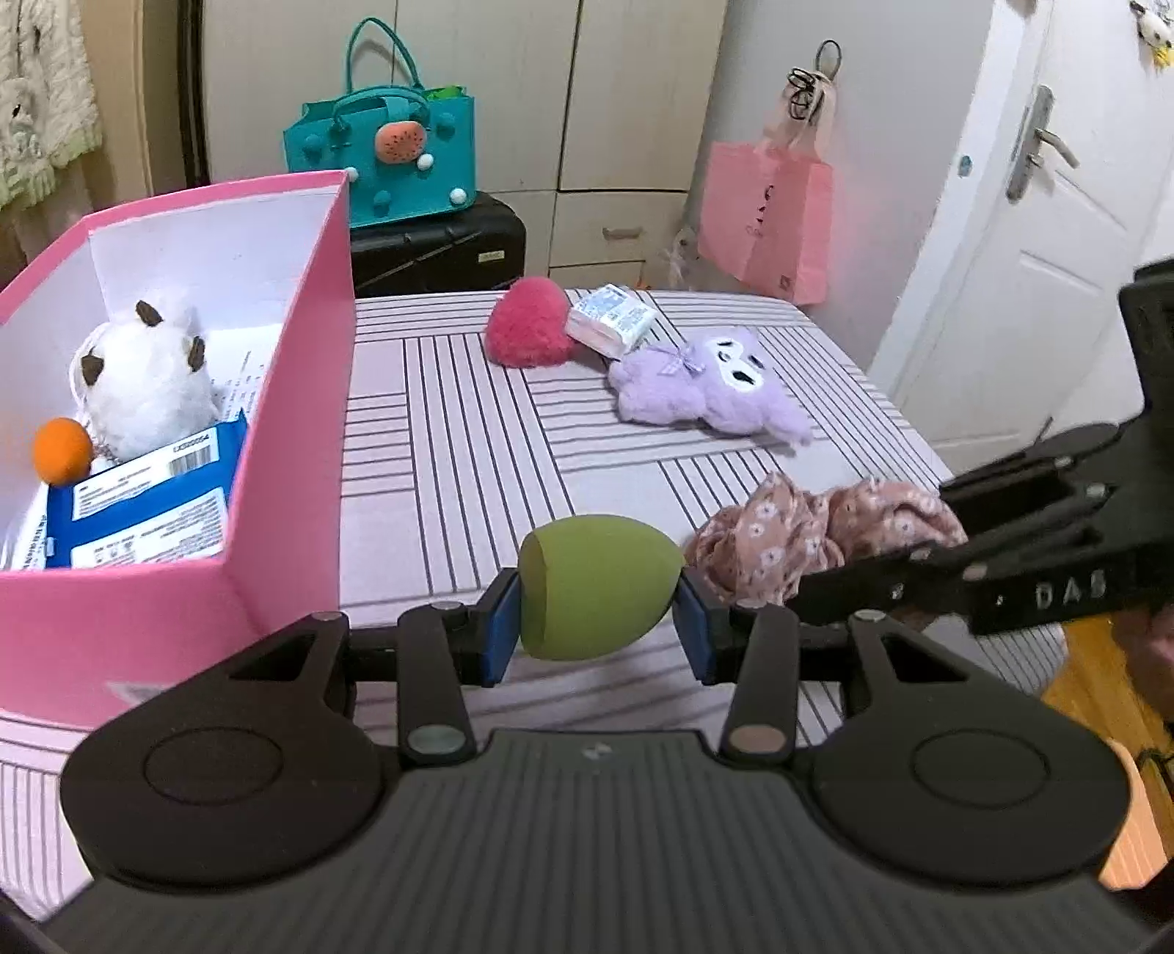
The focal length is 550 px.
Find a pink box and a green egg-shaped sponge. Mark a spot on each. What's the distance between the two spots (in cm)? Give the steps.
Pink box: pixel (258, 253), depth ≈ 28.7 cm
Green egg-shaped sponge: pixel (596, 577), depth ≈ 13.4 cm
Offset across the image ≈ 26.8 cm
Depth offset = 28.7 - 13.4 = 15.3 cm
Distance = √(offset across the image² + depth offset²) = √(26.8² + 15.3²) = 30.9 cm
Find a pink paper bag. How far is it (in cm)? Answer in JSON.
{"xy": [768, 194], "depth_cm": 88.4}
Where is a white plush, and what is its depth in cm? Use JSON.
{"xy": [144, 385], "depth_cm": 19.3}
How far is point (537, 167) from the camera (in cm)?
101.1
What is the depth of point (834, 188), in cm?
80.2
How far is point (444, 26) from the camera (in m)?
0.73
